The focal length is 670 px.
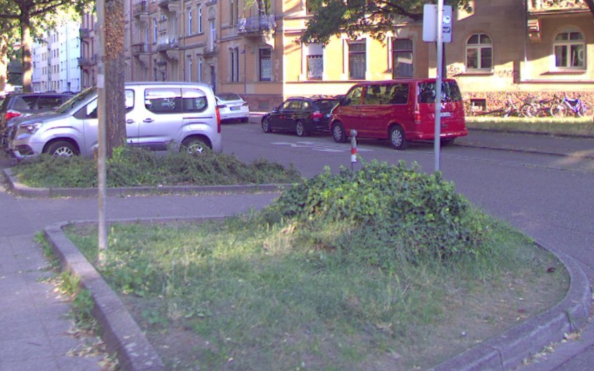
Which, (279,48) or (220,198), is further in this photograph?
(279,48)

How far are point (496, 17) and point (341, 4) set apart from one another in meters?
11.4

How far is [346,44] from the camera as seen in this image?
36946mm

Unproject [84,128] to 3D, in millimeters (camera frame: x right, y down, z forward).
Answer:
(-4111, -1024, 12478)

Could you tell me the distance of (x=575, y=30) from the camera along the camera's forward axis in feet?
105

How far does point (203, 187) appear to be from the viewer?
10.2 meters

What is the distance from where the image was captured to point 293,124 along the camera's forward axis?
83.2 ft

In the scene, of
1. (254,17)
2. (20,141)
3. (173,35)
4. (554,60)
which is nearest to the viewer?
(20,141)

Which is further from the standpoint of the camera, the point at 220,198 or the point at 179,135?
the point at 179,135

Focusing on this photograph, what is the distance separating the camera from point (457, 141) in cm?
2035

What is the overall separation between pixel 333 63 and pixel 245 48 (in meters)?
6.49

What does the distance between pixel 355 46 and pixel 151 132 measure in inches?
1006

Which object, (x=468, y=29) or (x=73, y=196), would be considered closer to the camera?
(x=73, y=196)

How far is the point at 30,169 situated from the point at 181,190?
8.14 feet

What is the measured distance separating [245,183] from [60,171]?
2.85 meters

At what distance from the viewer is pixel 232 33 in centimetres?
4262

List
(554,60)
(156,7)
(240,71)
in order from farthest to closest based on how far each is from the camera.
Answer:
1. (156,7)
2. (240,71)
3. (554,60)

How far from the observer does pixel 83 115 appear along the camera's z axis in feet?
40.9

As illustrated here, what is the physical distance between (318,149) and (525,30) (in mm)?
18815

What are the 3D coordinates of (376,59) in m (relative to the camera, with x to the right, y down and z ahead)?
(4.20, -6.50, 36.27)

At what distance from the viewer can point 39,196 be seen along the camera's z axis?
29.1ft

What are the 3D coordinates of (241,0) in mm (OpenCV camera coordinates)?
(-3443, -11193, 41250)

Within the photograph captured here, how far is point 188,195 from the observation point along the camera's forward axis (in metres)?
9.53
